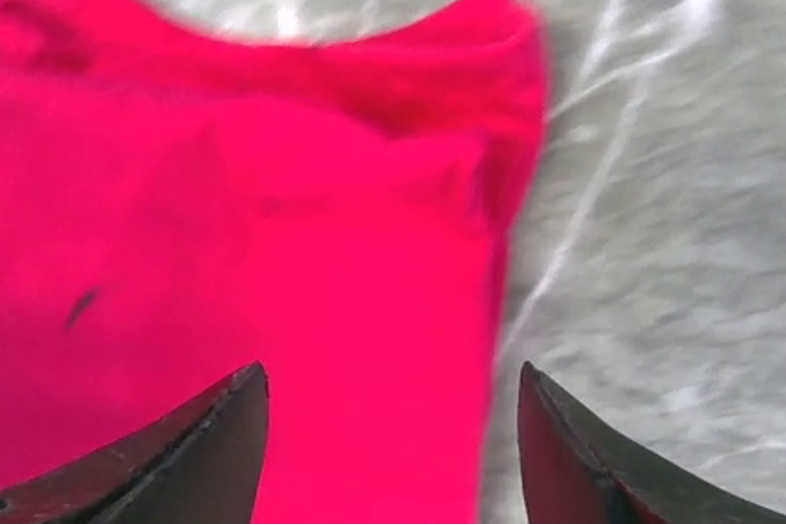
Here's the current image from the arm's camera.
Question: How far is it from the fingertips to the red cloth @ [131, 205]?
(A) 5.7 in
(B) 3.2 in
Answer: A

